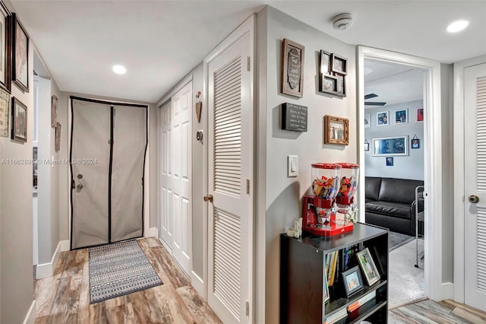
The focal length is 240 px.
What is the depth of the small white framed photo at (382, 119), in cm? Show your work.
Endpoints: (382, 111), (382, 125)
True span ≈ 30.9 cm
Span in the image = 125 − 111 = 14 px
Depth = focal length × true span / span in the image = 240 × 30.9 / 14 = 529.7 cm
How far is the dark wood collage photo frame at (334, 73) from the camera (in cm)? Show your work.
Endpoints: (334, 53), (331, 95)
True span ≈ 30.9 cm
Span in the image = √((334 − 331)² + (95 − 53)²) = 42 px
Depth = focal length × true span / span in the image = 240 × 30.9 / 42 = 176.6 cm
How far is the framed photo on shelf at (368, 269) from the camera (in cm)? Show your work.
Endpoints: (361, 250), (375, 283)
True span ≈ 23.8 cm
Span in the image = √((375 − 361)² + (283 − 250)²) = 36 px
Depth = focal length × true span / span in the image = 240 × 23.8 / 36 = 158.7 cm
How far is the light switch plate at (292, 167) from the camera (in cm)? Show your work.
Endpoints: (292, 155), (293, 177)
True span ≈ 14.5 cm
Span in the image = √((293 − 292)² + (177 − 155)²) = 22 px
Depth = focal length × true span / span in the image = 240 × 14.5 / 22 = 158.2 cm
